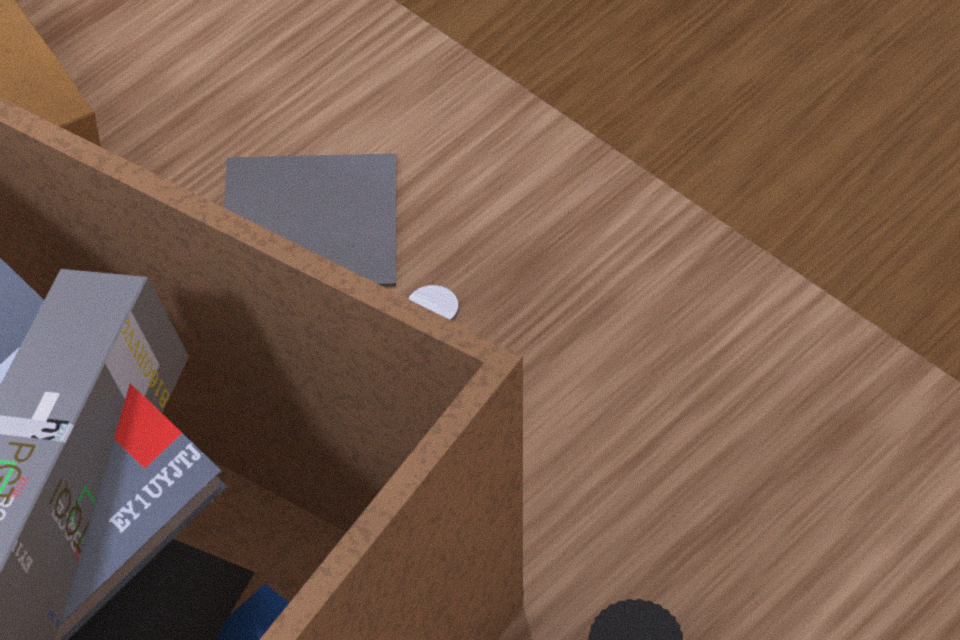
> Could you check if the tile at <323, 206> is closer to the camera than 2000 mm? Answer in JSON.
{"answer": true}
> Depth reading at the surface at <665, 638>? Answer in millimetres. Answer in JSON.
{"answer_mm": 1104}
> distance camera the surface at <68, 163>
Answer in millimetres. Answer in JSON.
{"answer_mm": 1086}
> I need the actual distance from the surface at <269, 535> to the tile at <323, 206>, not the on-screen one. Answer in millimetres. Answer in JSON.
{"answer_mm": 189}
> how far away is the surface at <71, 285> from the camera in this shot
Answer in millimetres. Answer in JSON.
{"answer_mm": 1036}
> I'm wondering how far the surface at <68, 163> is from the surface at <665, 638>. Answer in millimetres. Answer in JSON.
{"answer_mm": 307}
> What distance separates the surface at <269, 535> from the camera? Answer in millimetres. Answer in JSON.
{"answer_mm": 1168}
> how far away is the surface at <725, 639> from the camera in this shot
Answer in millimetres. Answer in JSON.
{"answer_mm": 1136}
